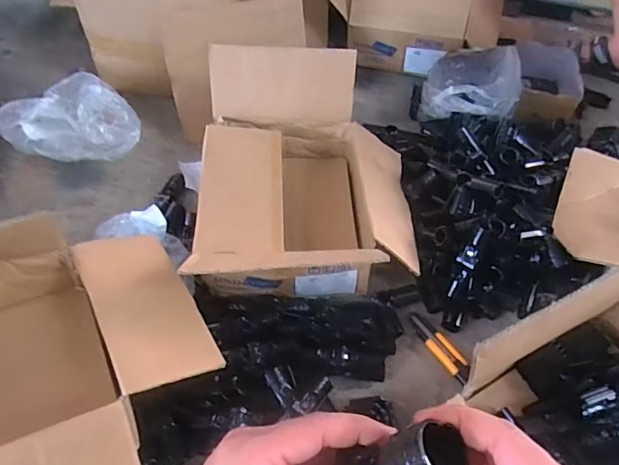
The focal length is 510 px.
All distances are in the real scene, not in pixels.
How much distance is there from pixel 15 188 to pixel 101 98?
241mm

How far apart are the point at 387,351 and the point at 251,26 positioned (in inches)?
28.76

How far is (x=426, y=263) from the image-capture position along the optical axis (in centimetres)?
87.1

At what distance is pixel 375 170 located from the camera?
929 mm

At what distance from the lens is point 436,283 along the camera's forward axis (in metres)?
0.875

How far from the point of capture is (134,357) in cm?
64.1

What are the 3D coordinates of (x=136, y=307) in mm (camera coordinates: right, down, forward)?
(-235, 102, 692)

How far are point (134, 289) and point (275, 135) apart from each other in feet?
1.375

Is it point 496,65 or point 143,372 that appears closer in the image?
point 143,372

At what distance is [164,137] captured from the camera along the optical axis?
3.632 feet

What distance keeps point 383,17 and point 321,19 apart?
0.515ft

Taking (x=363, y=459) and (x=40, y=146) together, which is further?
(x=40, y=146)

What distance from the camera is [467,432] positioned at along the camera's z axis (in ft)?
0.887

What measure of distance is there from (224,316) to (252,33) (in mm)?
631

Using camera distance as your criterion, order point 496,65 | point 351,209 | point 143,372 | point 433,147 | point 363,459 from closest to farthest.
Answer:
point 363,459
point 143,372
point 351,209
point 433,147
point 496,65

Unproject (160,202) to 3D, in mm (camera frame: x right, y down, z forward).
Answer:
(-284, -56, 970)

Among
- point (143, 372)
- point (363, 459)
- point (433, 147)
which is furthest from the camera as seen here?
point (433, 147)

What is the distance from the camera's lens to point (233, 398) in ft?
2.475

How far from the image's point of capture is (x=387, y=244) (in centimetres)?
79.9

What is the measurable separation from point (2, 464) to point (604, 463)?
72.3 cm

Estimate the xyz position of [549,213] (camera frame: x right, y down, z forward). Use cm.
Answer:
(43.2, -3.5, 91.7)

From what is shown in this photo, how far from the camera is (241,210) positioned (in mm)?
854

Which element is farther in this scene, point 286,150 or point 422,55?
point 422,55
